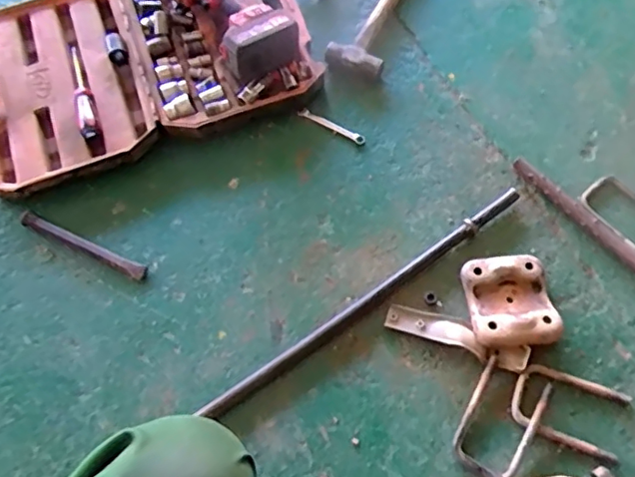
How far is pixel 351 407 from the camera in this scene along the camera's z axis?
2.526ft

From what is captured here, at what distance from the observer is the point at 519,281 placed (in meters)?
0.81

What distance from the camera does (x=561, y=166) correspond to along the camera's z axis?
0.90 meters

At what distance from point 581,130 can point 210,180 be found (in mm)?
620

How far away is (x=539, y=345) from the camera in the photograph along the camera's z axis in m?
0.78

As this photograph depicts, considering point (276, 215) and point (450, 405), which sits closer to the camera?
point (450, 405)

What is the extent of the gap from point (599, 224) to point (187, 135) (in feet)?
2.15

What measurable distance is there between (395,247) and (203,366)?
330mm

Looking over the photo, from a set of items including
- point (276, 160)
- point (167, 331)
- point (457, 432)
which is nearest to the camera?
point (457, 432)

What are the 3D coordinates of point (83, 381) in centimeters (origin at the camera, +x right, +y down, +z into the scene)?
(-32.3, 19.8, 80.3)

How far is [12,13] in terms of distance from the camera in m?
1.03

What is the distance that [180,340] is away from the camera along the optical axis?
2.700 feet

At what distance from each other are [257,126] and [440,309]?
1.399ft

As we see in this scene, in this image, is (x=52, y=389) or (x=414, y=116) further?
(x=414, y=116)

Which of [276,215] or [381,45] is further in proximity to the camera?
[381,45]

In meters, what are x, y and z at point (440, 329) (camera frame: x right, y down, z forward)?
(0.175, 0.129, 0.797)

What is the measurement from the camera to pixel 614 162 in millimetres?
888

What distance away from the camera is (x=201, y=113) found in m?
0.93

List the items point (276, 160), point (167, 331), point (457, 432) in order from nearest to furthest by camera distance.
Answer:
point (457, 432) → point (167, 331) → point (276, 160)

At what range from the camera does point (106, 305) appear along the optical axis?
849 mm

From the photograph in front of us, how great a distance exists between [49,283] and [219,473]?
60.9 centimetres

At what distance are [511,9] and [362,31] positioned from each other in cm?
28.7

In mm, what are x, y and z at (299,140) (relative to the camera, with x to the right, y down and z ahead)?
(-30, -166, 953)
